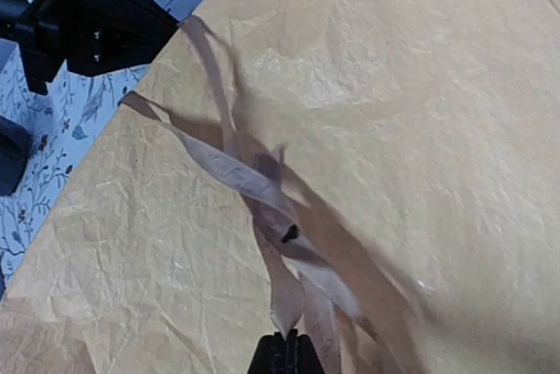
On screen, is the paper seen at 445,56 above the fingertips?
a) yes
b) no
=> a
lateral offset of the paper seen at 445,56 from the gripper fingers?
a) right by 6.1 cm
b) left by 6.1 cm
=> a
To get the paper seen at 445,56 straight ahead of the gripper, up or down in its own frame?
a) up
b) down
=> a
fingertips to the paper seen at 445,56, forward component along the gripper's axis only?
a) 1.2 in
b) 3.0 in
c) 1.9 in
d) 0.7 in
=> b
